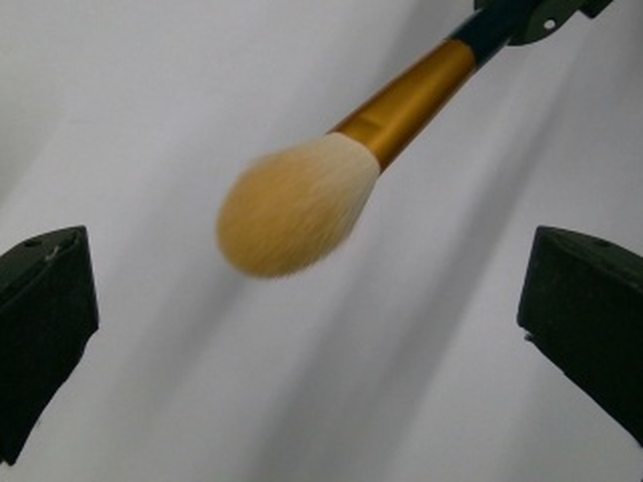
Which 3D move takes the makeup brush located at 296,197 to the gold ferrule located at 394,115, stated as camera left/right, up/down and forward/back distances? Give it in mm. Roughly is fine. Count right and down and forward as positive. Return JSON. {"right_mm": 24, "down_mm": -21, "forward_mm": 10}
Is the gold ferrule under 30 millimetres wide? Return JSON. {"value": true}
